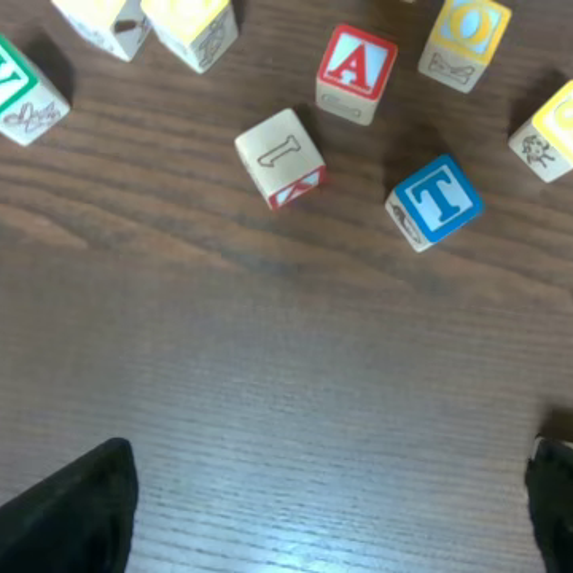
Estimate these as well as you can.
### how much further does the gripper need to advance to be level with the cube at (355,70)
Around 7.0 inches

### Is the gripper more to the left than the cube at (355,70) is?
Yes

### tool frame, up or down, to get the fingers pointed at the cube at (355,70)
Up

